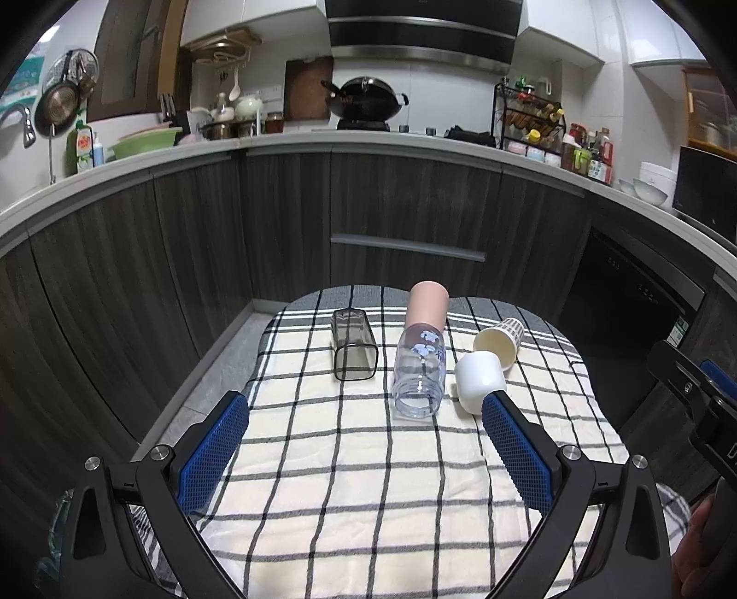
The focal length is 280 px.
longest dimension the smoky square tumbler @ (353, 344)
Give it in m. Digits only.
0.105
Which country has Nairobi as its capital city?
Nairobi is the capital city of Kenya.
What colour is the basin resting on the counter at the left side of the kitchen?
The basin is light green.
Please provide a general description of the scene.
The photo shows a kitchen with dark wood-grain lower cabinets, a curving countertop and assorted cookware and condiments. In the foreground, a surface draped with a checked cloth holds several cups and containers. Two gripper fingers with blue pads extend into view from the lower corners.
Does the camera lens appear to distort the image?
Yes, the wide-angle lens makes straight edges such as the countertop appear curved.
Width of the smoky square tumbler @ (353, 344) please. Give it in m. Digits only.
0.055
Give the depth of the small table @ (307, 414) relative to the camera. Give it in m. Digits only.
0.335
